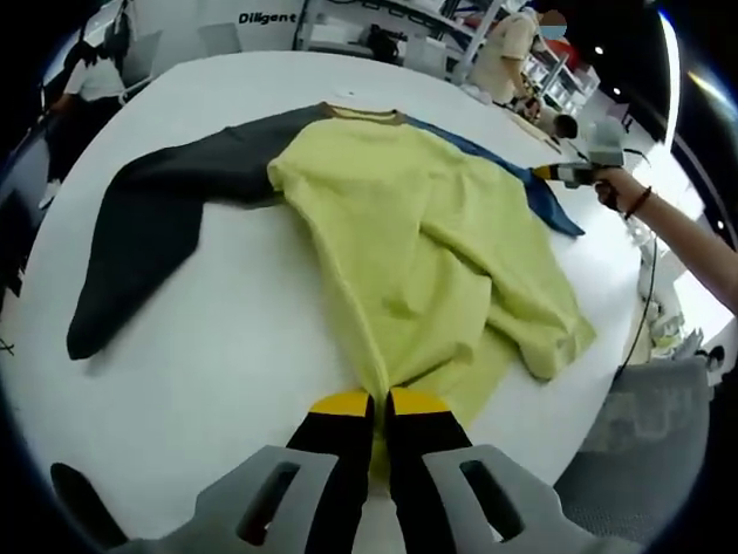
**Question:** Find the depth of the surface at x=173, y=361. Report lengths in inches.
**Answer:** Looks like 3.8 in.

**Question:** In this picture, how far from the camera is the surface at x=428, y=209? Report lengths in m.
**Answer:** It's 0.203 m away.

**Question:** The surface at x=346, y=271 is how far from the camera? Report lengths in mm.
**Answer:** About 148 mm from the camera.

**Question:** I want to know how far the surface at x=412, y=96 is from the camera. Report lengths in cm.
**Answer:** 45.9 cm.

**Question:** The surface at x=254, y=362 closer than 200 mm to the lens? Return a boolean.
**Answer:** True

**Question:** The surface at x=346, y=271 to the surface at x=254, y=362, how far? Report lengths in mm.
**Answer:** Looks like 74 mm.

